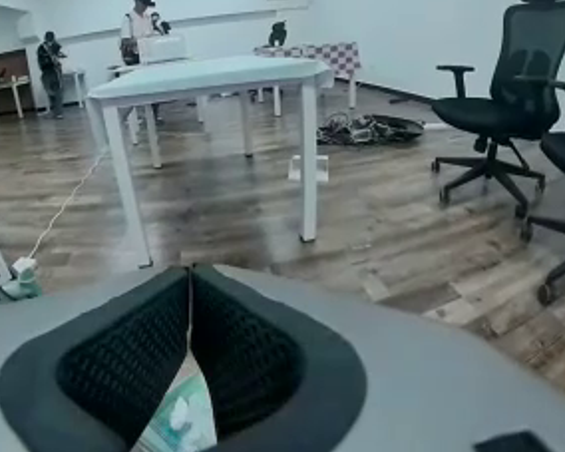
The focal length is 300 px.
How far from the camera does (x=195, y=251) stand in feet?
4.303

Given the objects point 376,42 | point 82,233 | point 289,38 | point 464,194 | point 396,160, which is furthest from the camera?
point 289,38

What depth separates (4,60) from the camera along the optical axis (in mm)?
3300

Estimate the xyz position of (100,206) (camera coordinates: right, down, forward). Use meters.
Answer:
(-1.047, -0.059, 1.572)

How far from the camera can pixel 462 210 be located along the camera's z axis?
150.4cm

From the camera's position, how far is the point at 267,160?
85.03 inches

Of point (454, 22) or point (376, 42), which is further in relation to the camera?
point (376, 42)

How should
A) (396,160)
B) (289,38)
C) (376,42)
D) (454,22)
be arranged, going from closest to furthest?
1. (396,160)
2. (454,22)
3. (376,42)
4. (289,38)

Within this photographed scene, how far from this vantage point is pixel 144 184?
184.9 centimetres

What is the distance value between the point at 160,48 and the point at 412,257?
2.462 metres

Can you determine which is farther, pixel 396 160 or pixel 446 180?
pixel 396 160

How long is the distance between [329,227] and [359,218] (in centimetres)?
16.5

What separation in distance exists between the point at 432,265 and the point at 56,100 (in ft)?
17.547

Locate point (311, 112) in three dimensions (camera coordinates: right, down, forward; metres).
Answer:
(0.118, -0.399, 1.057)

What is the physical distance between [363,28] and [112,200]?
13.194 feet

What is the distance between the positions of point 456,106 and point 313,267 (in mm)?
1140

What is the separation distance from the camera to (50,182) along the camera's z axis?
5.887 feet

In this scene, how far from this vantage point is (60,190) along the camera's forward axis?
1697mm

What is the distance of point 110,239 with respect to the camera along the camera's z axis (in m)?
1.332

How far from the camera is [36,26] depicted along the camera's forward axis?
3.256 metres

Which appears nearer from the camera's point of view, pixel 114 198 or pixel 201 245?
pixel 201 245

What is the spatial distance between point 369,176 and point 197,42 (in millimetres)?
4333

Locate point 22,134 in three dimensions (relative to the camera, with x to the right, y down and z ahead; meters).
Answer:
(-3.371, -0.969, 2.866)
